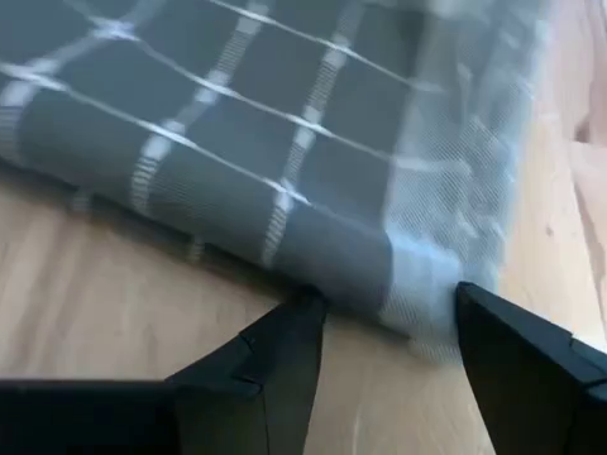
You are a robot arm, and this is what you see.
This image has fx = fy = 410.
estimated depth of the point at (x=168, y=235): 11.3 cm
Distance (the point at (x=137, y=253), the point at (x=187, y=400)): 7.9 cm
the point at (x=168, y=235) to the point at (x=295, y=85) straight line: 6.1 cm
3D distance between the point at (x=347, y=154) and the point at (x=61, y=197): 7.8 cm
